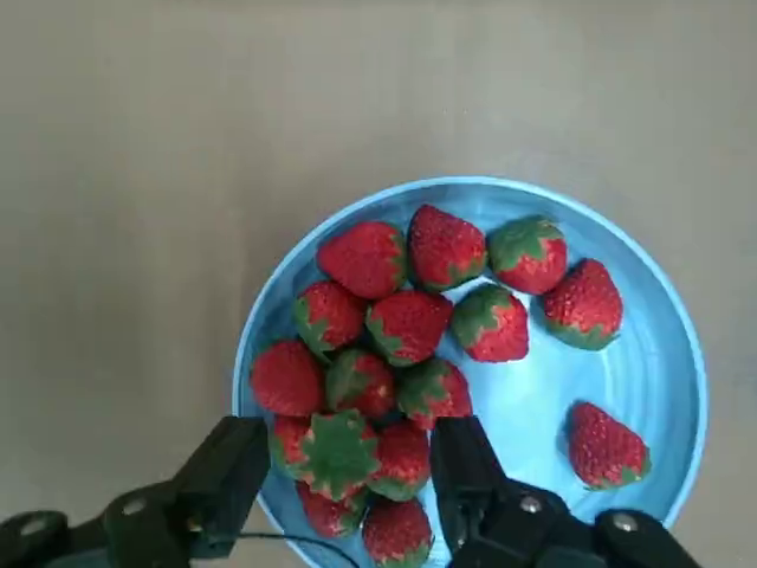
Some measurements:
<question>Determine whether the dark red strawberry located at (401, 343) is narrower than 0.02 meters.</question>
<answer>Nope.</answer>
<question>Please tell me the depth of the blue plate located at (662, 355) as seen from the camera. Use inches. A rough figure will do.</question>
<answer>8 inches.</answer>
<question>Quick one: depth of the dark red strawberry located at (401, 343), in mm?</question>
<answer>183 millimeters.</answer>
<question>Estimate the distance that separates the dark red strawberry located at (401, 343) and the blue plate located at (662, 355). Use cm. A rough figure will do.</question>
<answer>11 centimeters.</answer>
